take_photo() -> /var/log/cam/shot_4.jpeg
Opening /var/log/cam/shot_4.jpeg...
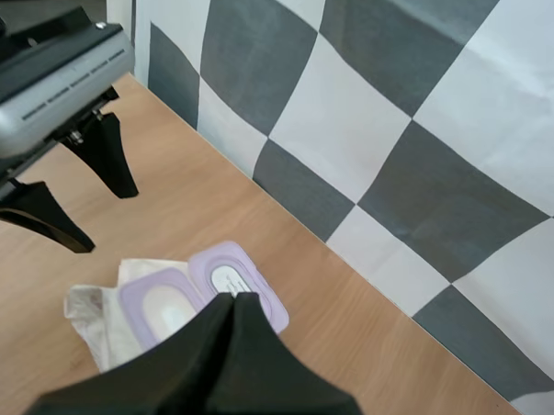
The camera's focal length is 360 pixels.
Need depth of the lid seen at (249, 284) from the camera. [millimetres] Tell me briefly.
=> Roughly 370 mm from the viewpoint.
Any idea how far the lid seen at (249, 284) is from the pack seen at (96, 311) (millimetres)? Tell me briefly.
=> ~143 mm
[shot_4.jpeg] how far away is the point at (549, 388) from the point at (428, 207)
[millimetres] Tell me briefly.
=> roughly 250 mm
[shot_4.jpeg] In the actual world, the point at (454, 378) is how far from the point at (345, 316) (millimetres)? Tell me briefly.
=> Around 159 mm, point to point.
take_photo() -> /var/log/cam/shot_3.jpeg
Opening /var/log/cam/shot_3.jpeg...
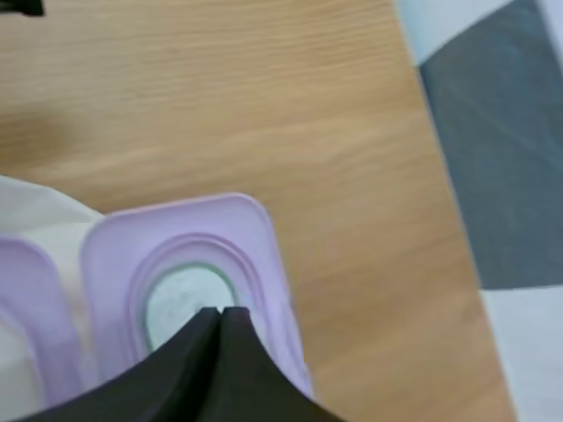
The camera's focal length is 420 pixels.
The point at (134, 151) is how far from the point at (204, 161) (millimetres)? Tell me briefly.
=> Around 34 mm, point to point.
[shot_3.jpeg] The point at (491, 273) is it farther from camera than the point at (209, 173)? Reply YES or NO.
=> YES.
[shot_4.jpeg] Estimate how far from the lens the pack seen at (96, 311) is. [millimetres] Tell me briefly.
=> Approximately 311 mm.
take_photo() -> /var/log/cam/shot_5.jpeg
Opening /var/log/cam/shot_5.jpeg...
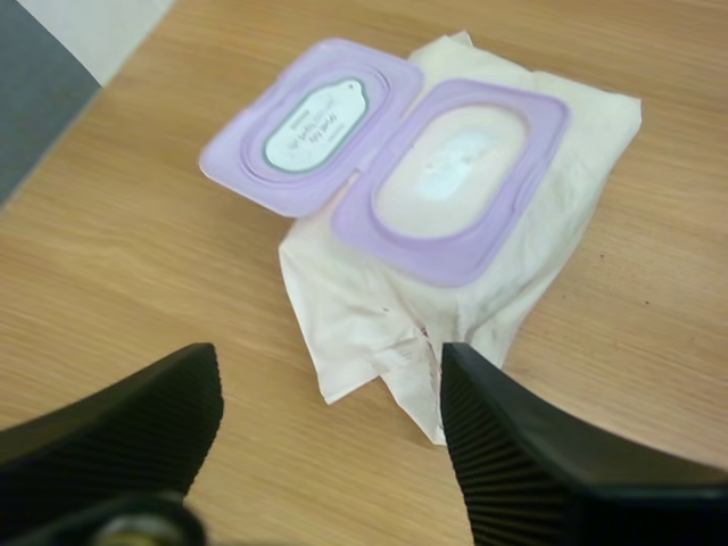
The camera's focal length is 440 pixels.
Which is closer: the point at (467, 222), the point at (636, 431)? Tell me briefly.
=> The point at (467, 222) is nearer.
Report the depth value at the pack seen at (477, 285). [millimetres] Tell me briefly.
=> 172 mm.
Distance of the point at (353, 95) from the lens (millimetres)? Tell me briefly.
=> I'd estimate 222 mm.
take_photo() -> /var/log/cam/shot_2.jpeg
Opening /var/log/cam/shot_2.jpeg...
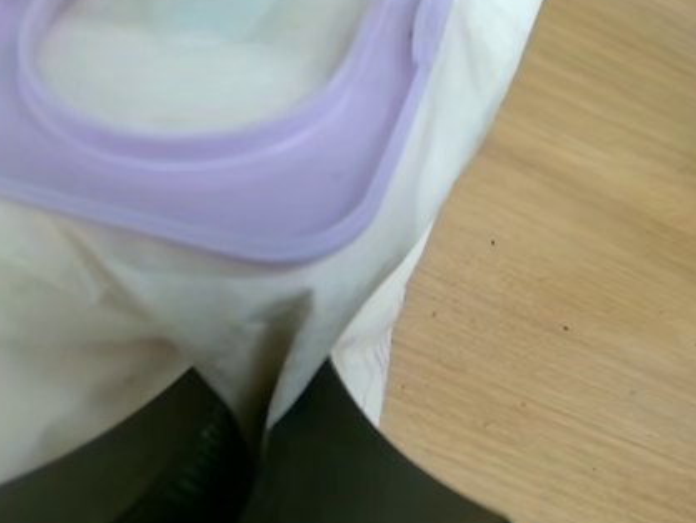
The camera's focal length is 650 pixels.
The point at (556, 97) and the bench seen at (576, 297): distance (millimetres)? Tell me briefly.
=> Roughly 85 mm.
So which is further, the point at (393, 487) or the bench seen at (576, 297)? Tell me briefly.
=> The bench seen at (576, 297), by depth.
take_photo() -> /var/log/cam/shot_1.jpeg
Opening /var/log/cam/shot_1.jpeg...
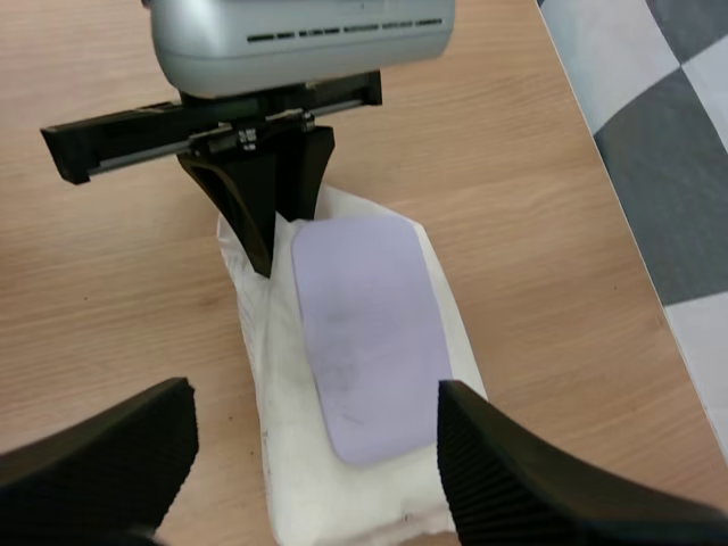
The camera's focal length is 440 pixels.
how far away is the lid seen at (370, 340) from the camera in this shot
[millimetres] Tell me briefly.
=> The camera is 211 mm from the lid seen at (370, 340).
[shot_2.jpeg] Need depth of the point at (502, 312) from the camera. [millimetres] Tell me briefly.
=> I'd say 194 mm.
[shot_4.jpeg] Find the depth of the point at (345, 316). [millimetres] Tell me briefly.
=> About 455 mm.
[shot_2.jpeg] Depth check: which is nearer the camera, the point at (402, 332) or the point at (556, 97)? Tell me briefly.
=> It looks like the point at (402, 332) is nearer.
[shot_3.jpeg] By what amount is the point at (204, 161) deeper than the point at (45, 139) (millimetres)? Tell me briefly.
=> The point at (204, 161) is 28 mm farther back.
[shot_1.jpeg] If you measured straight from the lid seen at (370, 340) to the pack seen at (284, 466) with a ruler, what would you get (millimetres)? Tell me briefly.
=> About 67 mm apart.
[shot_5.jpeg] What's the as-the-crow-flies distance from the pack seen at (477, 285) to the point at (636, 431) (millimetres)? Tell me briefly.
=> About 123 mm.
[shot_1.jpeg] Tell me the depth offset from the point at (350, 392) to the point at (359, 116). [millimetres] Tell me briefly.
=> My estimate is 124 mm.
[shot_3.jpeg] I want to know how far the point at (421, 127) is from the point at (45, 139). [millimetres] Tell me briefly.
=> About 215 mm, straight-line.
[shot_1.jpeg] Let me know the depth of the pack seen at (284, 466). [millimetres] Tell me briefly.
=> 190 mm or so.
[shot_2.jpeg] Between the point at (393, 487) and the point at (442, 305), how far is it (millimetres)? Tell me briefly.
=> Estimated: 120 mm.
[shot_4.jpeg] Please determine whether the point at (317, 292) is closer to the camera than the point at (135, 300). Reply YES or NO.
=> NO.
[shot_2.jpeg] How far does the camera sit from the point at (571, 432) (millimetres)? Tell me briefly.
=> It's 185 mm away.
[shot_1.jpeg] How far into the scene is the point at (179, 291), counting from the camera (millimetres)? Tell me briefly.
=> 268 mm.
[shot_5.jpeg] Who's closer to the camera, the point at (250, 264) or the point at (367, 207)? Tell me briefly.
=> The point at (367, 207) is nearer.
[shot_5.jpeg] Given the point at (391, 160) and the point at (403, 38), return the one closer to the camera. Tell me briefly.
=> I'd say the point at (391, 160).
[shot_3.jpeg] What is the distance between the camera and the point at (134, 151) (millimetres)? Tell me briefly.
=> 197 mm, roughly.
